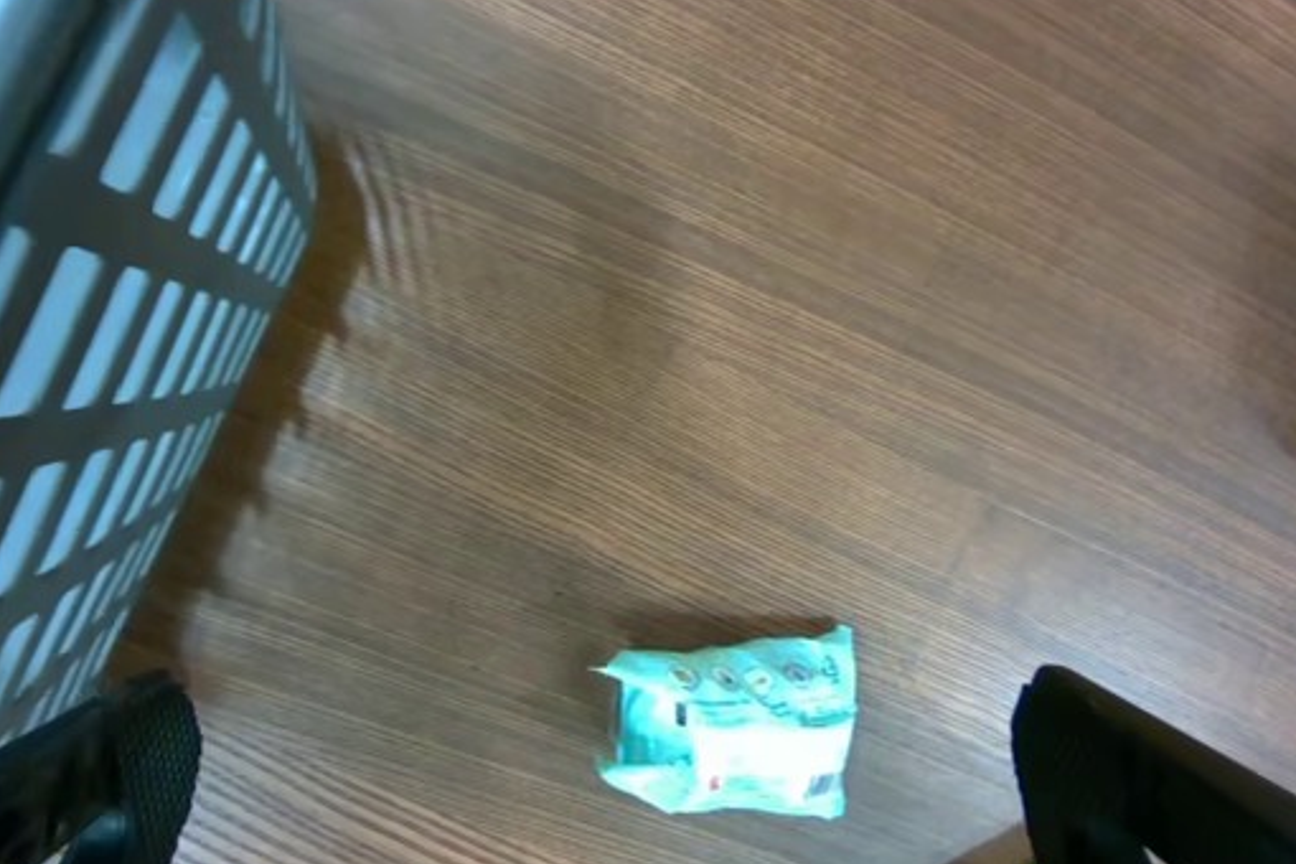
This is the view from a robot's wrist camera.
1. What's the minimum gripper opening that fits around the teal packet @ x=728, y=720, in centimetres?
6 centimetres
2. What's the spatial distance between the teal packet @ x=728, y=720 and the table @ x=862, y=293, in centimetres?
19 centimetres
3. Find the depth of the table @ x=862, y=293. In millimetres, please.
361 millimetres
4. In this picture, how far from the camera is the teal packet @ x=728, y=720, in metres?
0.31 metres
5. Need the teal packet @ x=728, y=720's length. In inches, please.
4 inches
